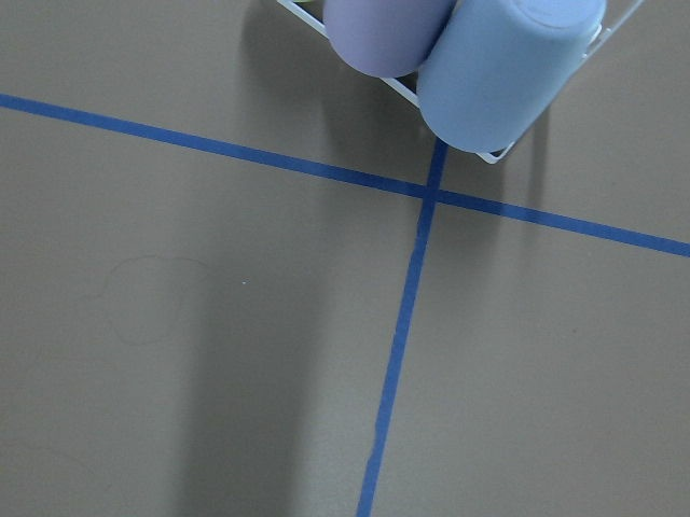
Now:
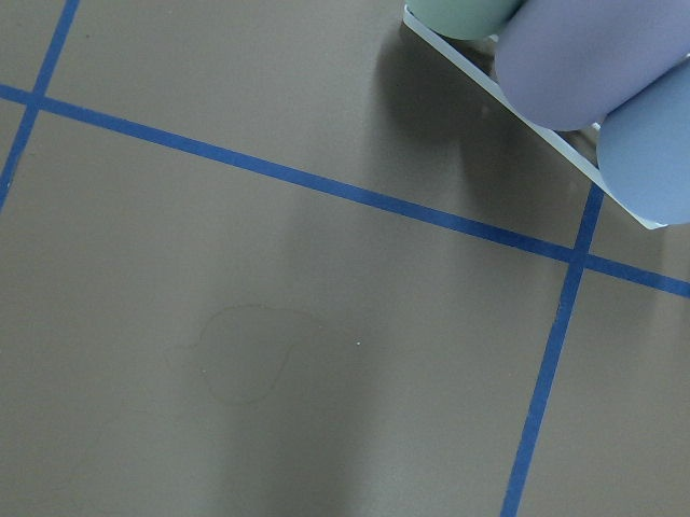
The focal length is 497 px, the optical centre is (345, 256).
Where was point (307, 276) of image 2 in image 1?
[195, 227]
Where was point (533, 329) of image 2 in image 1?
[395, 258]
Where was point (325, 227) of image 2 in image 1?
[207, 183]
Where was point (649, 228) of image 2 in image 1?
[490, 163]
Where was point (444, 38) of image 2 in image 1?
[299, 3]
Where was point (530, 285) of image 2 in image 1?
[391, 221]
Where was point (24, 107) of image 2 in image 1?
out of view
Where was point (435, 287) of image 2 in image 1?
[308, 228]
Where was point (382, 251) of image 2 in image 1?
[259, 200]
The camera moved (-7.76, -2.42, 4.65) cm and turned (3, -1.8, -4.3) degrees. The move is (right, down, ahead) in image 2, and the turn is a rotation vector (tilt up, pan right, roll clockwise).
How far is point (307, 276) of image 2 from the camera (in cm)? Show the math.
In image 1: (195, 227)
Lens distortion: small
Corrected for the turn = (195, 227) rotated by (-3, 1.8, 4.3) degrees = (214, 243)
Disparity in x = 214 − 307 = -93 px
Pixels from centre = 214 − 345 = -131 px
Depth = (focal length × move right − pixels from centre × move ahead) / disparity = (497 × (-7.76) − (-131) × 4.65) / (-93) = (-3856.72 − (-609.15)) / (-93) = -3247.57 / (-93) = 34.9 cm
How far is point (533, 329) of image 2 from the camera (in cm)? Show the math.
In image 1: (395, 258)
Lens distortion: small
Corrected for the turn = (395, 258) rotated by (-3, 1.8, 4.3) degrees = (410, 288)
Disparity in x = 410 − 533 = -123 px
Pixels from centre = 410 − 345 = 65 px
Depth = (focal length × move right − pixels from centre × move ahead) / disparity = (497 × (-7.76) − 65 × 4.65) / (-123) = (-3856.72 − 302.25) / (-123) = -4158.97 / (-123) = 33.8 cm
